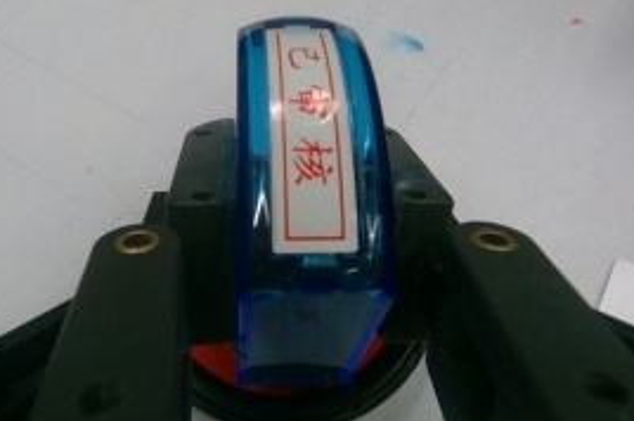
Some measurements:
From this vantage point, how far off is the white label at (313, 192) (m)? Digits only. 0.075
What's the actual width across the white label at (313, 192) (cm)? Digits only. 1.2
